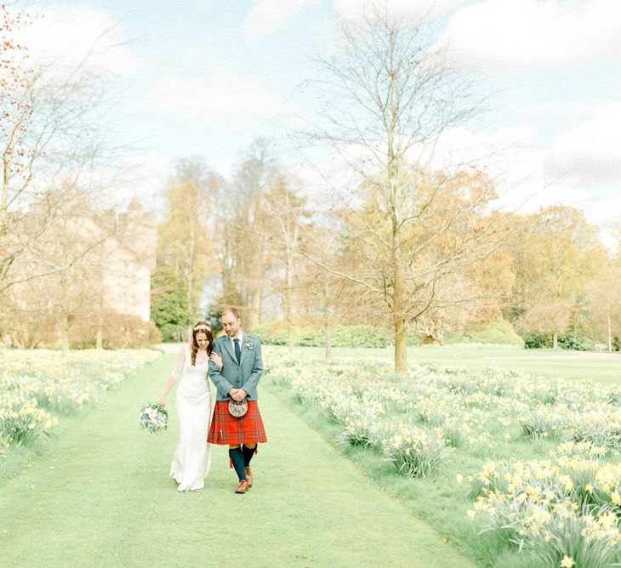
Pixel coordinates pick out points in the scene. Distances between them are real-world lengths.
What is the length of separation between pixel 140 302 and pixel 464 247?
25.3 metres

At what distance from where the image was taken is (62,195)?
44.6 ft

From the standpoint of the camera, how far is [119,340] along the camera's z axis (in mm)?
38094

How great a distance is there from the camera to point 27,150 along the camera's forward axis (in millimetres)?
12609

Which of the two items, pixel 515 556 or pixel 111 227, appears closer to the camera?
pixel 515 556

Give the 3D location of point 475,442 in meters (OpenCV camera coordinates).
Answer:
(2.03, 1.96, 8.66)

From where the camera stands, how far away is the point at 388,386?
1455cm

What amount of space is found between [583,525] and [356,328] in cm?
5008

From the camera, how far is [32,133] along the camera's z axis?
13.3 meters

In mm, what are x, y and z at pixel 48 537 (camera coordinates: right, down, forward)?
(-2081, 2014, 5562)

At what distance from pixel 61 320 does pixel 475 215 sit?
62.2 feet

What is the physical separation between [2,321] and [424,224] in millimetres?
14954

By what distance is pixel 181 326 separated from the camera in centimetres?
5784

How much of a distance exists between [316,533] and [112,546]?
1595 millimetres

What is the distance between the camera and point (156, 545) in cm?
534

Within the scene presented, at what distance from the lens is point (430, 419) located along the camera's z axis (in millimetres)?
10016

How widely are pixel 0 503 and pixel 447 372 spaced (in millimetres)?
17003

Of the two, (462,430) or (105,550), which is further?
(462,430)

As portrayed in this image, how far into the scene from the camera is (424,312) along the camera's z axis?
17406 mm

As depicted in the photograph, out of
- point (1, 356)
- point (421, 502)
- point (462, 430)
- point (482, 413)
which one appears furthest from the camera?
point (1, 356)

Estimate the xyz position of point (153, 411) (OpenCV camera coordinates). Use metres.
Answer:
(-1.75, 1.42, 7.82)

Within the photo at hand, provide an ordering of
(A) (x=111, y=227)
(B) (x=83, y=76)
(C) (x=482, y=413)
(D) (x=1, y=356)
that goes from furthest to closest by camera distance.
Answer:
(D) (x=1, y=356) > (A) (x=111, y=227) > (B) (x=83, y=76) > (C) (x=482, y=413)

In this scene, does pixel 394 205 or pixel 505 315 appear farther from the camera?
pixel 505 315
